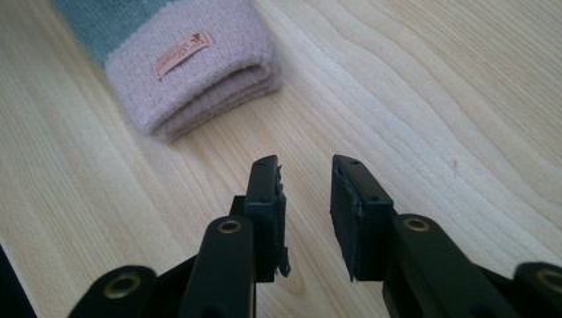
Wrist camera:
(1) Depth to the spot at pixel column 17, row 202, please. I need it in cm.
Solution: Its depth is about 16.5 centimetres.
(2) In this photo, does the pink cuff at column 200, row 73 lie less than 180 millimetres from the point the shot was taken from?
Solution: yes
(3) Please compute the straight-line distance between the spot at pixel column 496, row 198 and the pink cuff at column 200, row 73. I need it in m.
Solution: 0.159 metres or so.
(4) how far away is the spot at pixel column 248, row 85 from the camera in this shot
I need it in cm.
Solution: It's 15.2 centimetres away.
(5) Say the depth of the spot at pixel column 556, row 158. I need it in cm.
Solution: Looks like 14.8 centimetres.
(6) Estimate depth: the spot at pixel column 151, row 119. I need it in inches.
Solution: The camera is 5.3 inches from the spot at pixel column 151, row 119.
